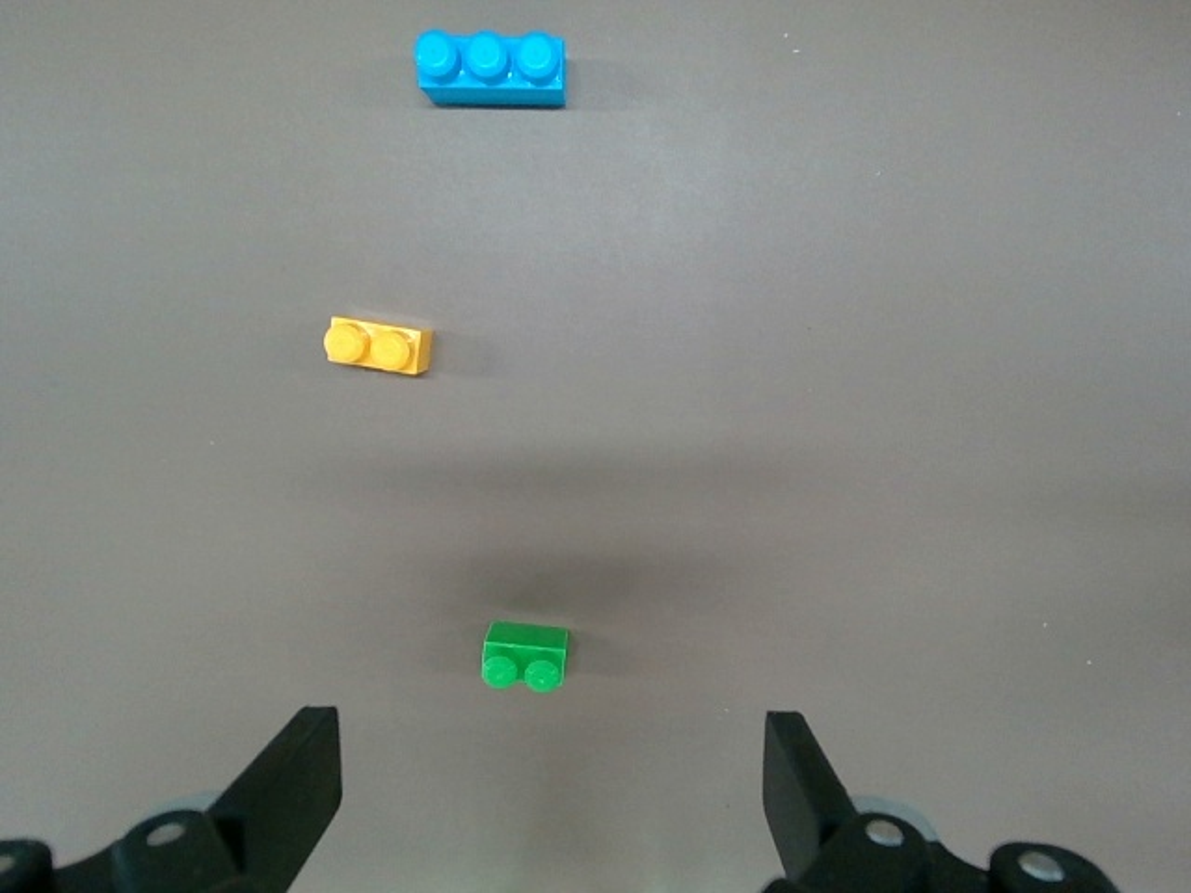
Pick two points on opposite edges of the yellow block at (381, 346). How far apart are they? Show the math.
Physical size ≈ 7.1 cm
Edges: (324, 338), (429, 353)
Size in pixels = √((429 - 324)² + (353 - 338)²) = 106 px
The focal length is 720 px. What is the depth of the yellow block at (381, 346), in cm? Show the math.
Distance = focal length × physical size / size in pixels = 720 × 7.1 / 106 = 48.2 cm
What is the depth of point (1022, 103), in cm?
50.1
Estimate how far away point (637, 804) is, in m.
0.627
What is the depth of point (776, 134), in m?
0.506
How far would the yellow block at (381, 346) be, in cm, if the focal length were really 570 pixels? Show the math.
Distance = focal length × physical size / size in pixels = 570 × 7.1 / 106 = 38.2 cm
